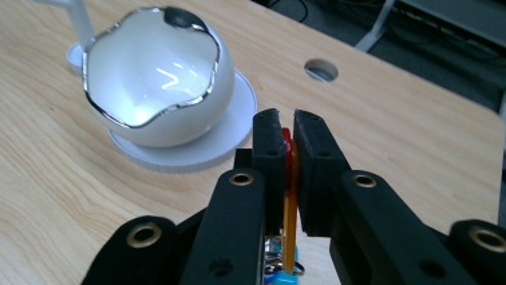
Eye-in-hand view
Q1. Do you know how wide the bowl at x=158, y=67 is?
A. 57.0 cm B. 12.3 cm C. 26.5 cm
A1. B.

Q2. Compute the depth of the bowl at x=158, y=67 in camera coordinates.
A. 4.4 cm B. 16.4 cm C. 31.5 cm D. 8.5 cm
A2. C.

